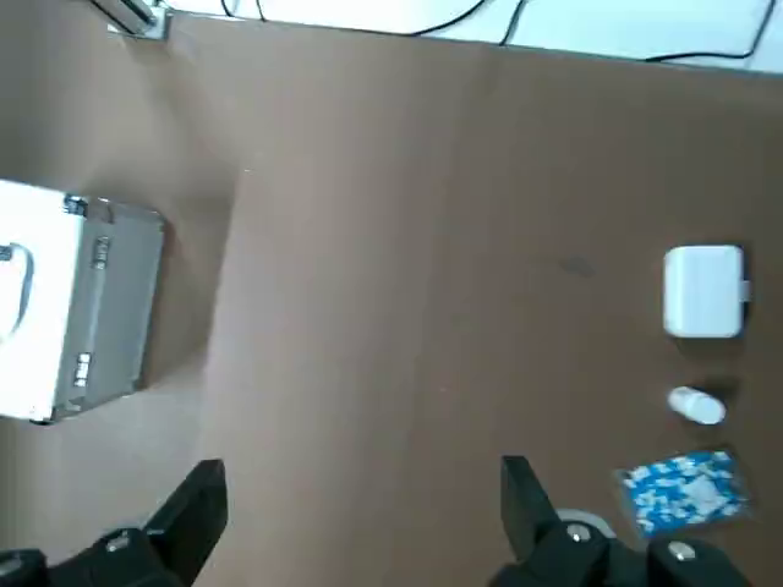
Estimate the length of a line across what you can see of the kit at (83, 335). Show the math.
Physical span ≈ 24.0 cm
Edge pixels: (83, 197), (83, 411)
Apparent span = 411 − 197 = 214 px
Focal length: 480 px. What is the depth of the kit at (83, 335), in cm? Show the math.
Distance = focal length × physical span / apparent span = 480 × 24.0 / 214 = 53.8 cm
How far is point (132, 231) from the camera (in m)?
0.563
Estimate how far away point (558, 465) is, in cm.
59.7
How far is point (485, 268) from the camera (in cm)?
60.0
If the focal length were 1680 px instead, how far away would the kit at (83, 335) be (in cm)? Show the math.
Distance = focal length × physical span / apparent span = 1680 × 24.0 / 214 = 188.4 cm
